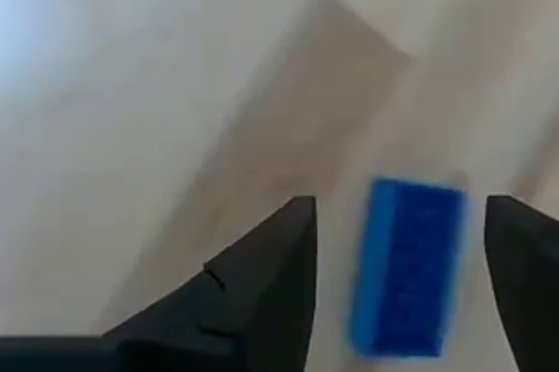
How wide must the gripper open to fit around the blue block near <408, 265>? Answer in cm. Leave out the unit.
3.8
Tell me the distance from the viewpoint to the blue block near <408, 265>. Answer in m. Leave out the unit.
0.213
